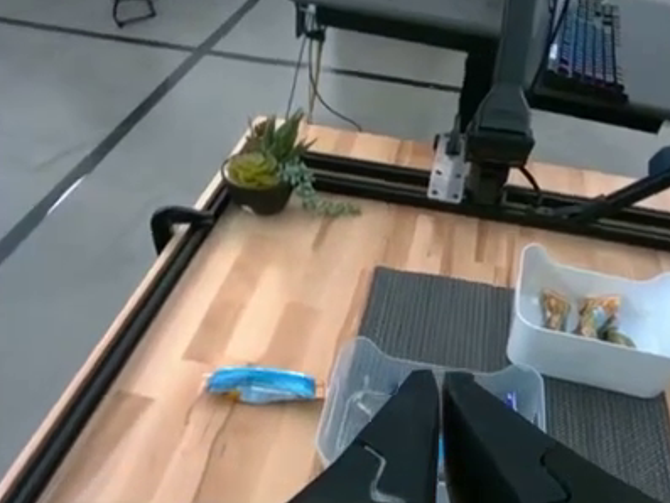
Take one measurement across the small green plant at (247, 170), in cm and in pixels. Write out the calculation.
Actual size ≈ 6.8 cm
Endpoints: (226, 170), (279, 170)
Size in pixels = 279 - 226 = 53 px
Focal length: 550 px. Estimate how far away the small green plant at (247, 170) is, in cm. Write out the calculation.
Distance from the camera = focal length · actual size / size in pixels = 550 · 6.8 / 53 = 70.6 cm
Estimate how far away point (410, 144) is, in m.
0.928
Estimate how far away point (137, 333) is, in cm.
61.1
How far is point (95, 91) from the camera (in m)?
2.608
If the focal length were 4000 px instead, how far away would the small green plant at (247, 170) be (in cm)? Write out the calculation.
Distance from the camera = focal length · actual size / size in pixels = 4000 · 6.8 / 53 = 513.2 cm
